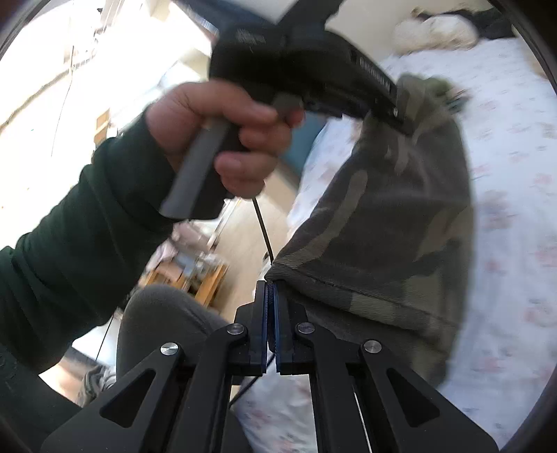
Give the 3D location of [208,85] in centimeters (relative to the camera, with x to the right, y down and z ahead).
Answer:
(-3.4, -8.1, 9.5)

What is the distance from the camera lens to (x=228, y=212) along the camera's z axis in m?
2.759

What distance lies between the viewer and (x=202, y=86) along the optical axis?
9.6 centimetres

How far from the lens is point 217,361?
0.198 feet

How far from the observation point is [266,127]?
10.9 centimetres

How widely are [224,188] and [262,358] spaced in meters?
0.097

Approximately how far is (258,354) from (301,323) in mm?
22

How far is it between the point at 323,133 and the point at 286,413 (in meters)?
0.776

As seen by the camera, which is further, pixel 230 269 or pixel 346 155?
pixel 230 269

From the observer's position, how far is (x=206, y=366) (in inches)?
2.27

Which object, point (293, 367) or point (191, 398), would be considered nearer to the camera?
point (191, 398)

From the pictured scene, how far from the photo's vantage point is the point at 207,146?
111mm

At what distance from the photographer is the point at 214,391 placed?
1.88 inches

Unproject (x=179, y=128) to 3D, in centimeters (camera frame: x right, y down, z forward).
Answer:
(-5.3, -6.1, 10.7)

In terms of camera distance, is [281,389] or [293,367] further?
[281,389]

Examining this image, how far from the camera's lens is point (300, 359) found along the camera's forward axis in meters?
0.067

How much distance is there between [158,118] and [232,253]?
6.169 feet

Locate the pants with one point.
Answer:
[383, 223]
